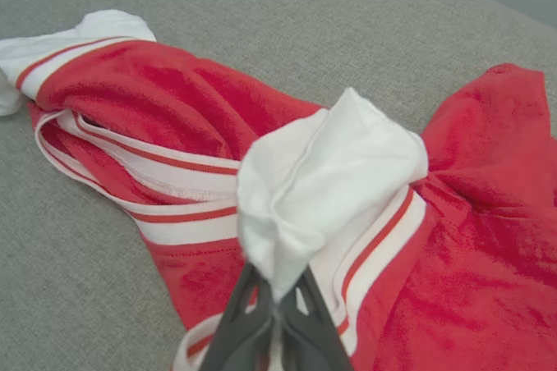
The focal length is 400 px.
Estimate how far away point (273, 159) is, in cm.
12.1
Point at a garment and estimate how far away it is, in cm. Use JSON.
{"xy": [471, 281], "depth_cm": 18.1}
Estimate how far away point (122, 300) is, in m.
0.201
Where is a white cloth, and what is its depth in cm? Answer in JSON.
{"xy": [325, 169], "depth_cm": 12.0}
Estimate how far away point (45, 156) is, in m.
0.228
